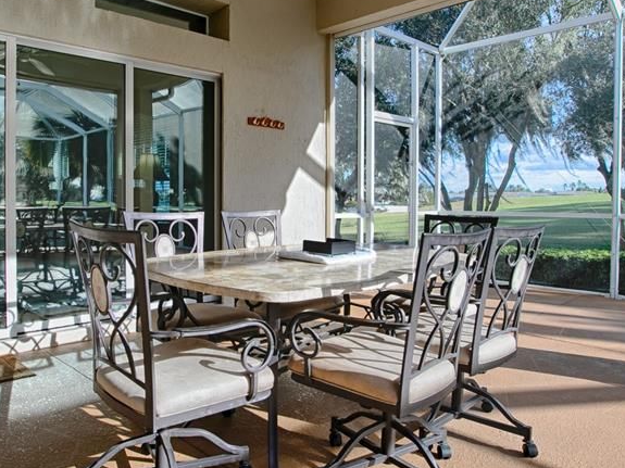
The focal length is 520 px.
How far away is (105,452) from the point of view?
2.05 meters

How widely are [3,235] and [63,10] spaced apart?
176 cm

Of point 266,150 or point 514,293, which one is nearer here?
point 514,293

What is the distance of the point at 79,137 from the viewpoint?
3984 mm

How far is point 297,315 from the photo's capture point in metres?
1.94

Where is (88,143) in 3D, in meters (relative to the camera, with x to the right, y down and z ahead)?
(-1.82, -0.73, 4.04)

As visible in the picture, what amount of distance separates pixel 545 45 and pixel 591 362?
4725mm

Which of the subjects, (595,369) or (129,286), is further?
(129,286)

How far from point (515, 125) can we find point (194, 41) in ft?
15.7

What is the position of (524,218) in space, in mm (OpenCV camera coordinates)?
(2707, -211, 6911)

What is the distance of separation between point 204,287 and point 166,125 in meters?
3.13

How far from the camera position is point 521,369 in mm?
3547

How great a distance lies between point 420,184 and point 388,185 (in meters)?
0.81

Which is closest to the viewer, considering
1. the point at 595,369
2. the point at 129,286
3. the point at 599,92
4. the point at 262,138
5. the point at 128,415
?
the point at 128,415

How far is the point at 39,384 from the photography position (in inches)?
118

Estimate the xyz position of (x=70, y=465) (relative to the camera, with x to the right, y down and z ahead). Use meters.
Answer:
(-1.00, 0.94, 2.08)

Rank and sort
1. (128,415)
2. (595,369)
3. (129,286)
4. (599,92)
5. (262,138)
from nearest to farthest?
(128,415) < (595,369) < (129,286) < (262,138) < (599,92)

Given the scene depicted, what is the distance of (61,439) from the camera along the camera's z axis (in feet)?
7.60

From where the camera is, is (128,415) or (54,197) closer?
(128,415)

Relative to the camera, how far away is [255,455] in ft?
7.40

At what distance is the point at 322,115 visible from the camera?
19.7ft

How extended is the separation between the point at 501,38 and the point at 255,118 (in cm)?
380

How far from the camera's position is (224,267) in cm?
236
